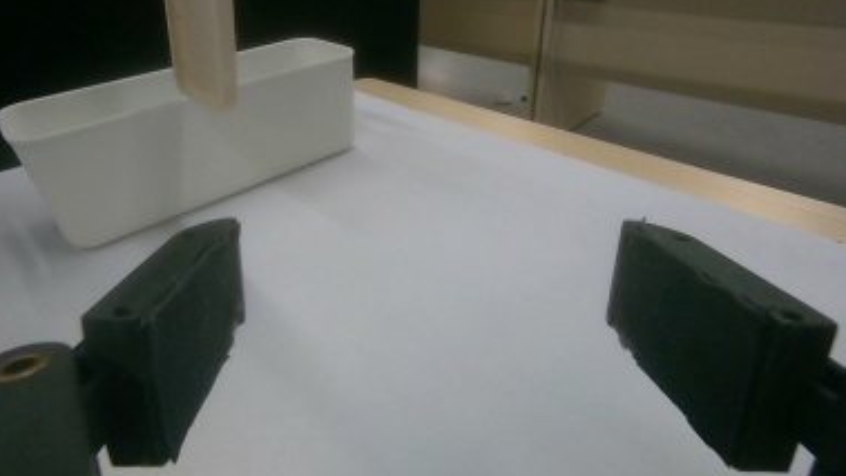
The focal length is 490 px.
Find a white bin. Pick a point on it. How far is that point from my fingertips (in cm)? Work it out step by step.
Where the fingertips would meet: at (419, 240), depth ≈ 11.2 cm
White bin: at (132, 155), depth ≈ 35.0 cm
Forward = object depth − fingertip depth = 35.0 − 11.2 = 23.8 cm
Right of the fingertips ≈ -18.8 cm
Down from the fingertips ≈ -4.8 cm
Total distance = √(forward² + right² + down²) = √(23.8² + (-18.8)² + (-4.8)²) = 30.7 cm
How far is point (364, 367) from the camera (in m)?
0.257
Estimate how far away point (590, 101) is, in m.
2.066
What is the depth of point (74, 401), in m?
0.054
